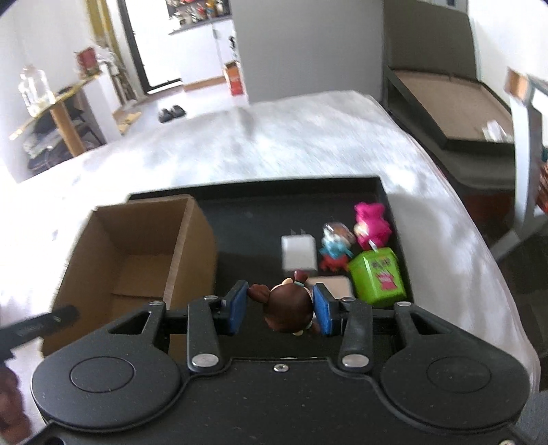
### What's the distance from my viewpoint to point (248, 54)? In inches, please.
48.0 inches

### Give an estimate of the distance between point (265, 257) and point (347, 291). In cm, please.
11.1 centimetres

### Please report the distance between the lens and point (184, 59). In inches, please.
81.3 inches

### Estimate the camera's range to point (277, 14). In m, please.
1.045 metres

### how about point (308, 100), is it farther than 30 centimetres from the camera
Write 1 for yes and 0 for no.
1

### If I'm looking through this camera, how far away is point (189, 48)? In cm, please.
198.7 centimetres

